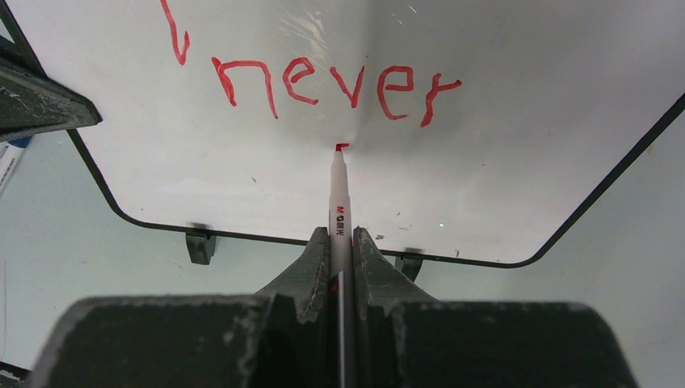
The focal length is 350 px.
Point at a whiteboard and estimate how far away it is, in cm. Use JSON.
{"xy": [512, 93], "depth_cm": 16.1}
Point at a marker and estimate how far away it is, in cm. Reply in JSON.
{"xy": [10, 153], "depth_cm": 25.6}
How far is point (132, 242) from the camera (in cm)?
26.6
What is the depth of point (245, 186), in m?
0.216
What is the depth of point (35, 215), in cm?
26.2
